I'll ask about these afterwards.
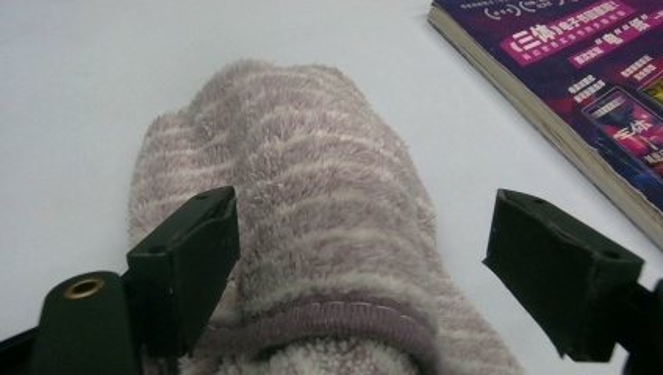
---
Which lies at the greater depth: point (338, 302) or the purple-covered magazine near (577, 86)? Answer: purple-covered magazine near (577, 86)
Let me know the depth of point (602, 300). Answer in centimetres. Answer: 6.5
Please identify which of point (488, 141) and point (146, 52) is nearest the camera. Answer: point (488, 141)
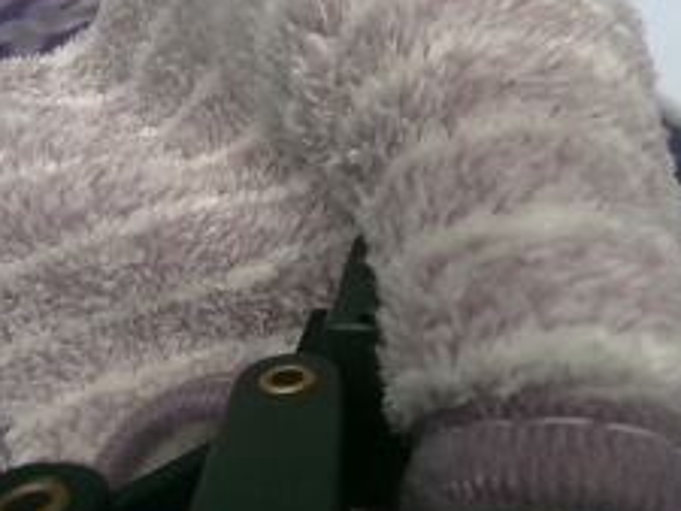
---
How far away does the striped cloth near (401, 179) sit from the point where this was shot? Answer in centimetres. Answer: 7.0
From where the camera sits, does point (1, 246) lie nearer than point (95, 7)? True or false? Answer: true
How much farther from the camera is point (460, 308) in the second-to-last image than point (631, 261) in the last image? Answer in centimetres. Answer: 5.9
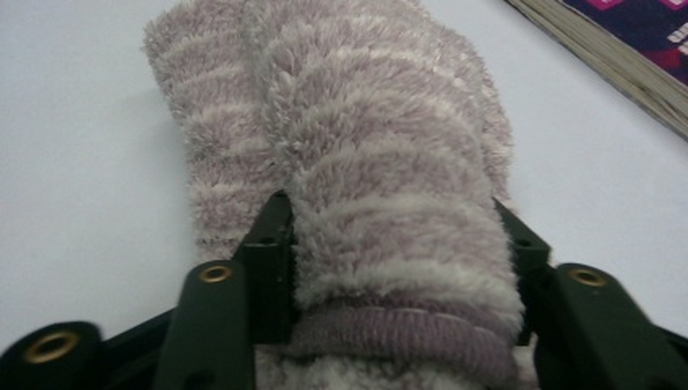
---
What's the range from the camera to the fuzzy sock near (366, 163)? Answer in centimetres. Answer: 6.8
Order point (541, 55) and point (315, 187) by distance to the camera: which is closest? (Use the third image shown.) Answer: point (315, 187)
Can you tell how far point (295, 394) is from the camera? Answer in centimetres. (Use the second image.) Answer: 7.1
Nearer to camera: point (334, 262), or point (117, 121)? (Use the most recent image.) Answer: point (334, 262)
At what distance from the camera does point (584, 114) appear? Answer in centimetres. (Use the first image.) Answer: 19.7
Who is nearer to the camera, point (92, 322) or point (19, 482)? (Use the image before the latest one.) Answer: point (19, 482)
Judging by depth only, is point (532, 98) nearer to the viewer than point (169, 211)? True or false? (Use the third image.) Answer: false
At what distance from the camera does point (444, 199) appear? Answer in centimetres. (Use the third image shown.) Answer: 6.5
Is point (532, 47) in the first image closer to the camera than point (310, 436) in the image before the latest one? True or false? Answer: false
